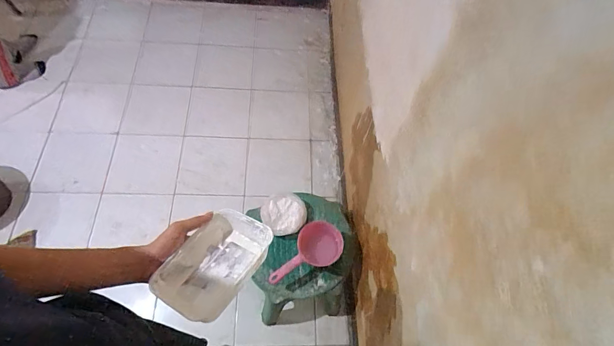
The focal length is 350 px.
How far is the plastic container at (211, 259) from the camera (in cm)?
54.9
